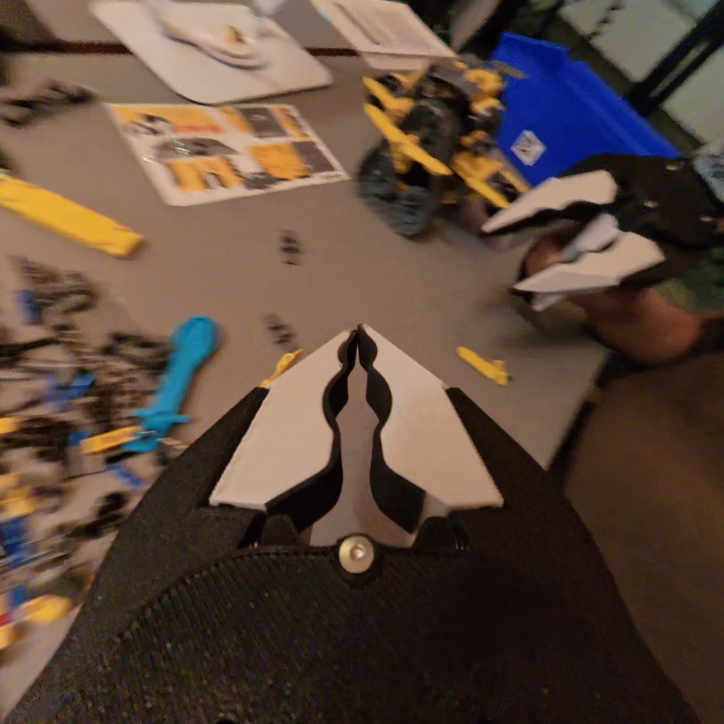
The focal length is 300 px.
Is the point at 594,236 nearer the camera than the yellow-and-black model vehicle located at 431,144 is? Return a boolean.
true
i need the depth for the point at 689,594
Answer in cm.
The depth is 18.6 centimeters.
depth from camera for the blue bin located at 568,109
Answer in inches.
Roughly 16.7 inches.
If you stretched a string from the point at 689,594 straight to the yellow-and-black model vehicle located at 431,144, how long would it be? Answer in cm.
Approximately 38.0 centimeters.
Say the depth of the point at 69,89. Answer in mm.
Depth: 264 millimeters.
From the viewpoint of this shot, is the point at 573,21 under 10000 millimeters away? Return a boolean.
true
